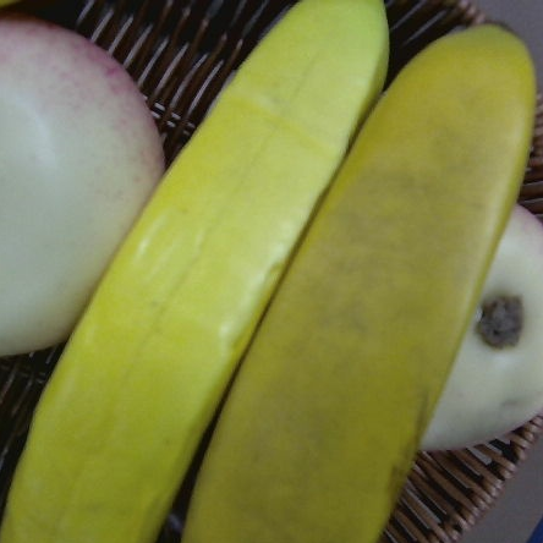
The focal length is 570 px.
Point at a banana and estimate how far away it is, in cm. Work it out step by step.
Location: (341, 376)
Edges: (280, 284), (454, 354)
Span in pixels = √((454 − 280)² + (354 − 284)²) = 188 px
Physical span ≈ 3.5 cm
Depth = focal length × physical span / span in pixels = 570 × 3.5 / 188 = 10.6 cm
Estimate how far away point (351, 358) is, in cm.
10.5
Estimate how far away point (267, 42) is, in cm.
12.8
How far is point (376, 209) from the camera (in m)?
0.108
